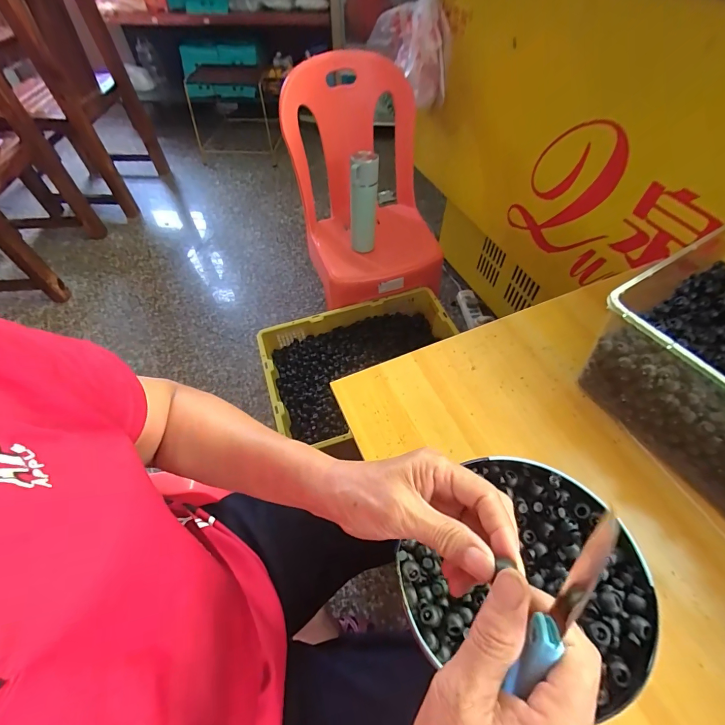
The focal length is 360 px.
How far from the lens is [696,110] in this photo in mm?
874

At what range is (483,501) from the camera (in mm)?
224

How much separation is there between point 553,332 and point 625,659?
362 mm

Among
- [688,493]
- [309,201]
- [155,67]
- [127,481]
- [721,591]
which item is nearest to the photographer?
[127,481]

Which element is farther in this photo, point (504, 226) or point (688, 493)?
point (504, 226)

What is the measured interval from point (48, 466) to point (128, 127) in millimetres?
2444

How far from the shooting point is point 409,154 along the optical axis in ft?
3.380

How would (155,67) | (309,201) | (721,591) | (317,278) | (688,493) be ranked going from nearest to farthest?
(721,591)
(688,493)
(309,201)
(317,278)
(155,67)

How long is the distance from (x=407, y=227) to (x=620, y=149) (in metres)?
0.515

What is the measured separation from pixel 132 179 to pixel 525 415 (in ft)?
6.895

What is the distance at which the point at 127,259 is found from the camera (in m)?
1.434

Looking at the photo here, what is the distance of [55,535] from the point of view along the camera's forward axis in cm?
17.9

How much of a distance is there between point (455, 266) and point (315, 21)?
1241 mm

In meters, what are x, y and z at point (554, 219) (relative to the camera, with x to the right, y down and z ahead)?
(0.403, -0.301, 0.760)

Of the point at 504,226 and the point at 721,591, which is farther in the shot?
the point at 504,226

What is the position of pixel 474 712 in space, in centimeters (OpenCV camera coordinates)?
(5.1, 15.9, 16.4)

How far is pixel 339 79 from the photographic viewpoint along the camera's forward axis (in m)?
0.875

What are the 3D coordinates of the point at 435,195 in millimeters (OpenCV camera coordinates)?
(353, -808, 1751)

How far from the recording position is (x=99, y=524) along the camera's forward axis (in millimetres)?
202

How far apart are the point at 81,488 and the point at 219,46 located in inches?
88.71

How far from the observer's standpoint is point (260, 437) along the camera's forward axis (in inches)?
12.54

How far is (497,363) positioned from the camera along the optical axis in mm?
486

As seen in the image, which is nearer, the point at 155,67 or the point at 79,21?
the point at 79,21
